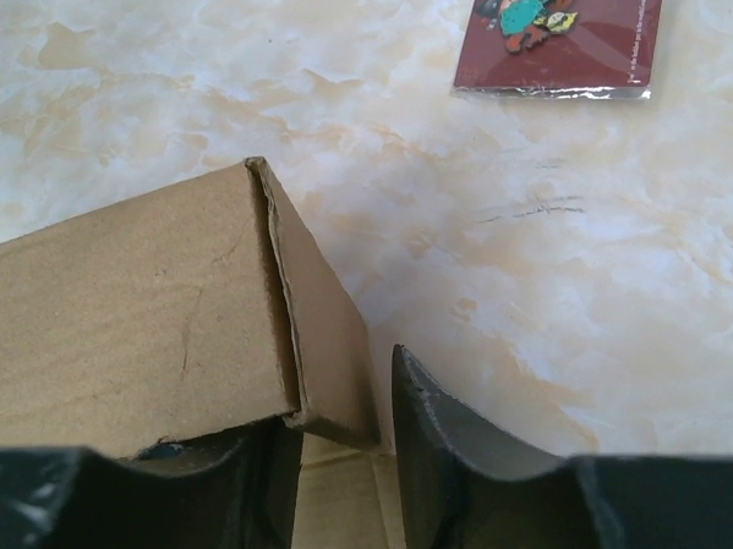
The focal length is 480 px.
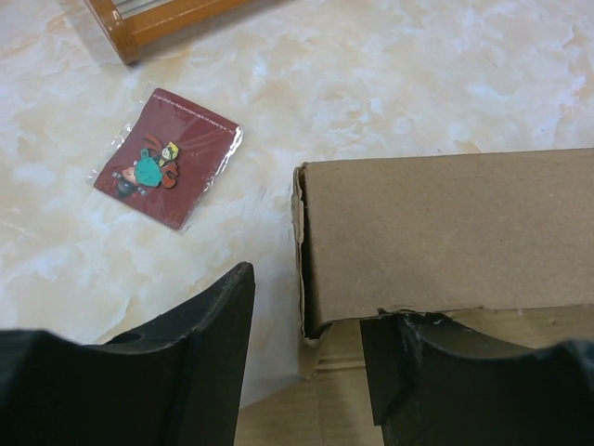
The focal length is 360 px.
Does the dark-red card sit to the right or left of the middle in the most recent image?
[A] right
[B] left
[B] left
